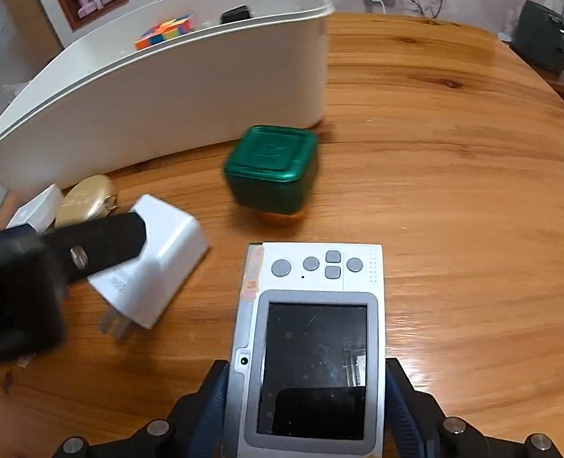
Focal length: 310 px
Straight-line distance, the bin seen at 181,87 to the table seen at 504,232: 195 mm.
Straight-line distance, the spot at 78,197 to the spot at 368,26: 366 mm.
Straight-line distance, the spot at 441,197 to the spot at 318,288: 97 mm.
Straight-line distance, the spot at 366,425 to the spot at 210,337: 79 mm.
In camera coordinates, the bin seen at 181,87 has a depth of 159 mm.
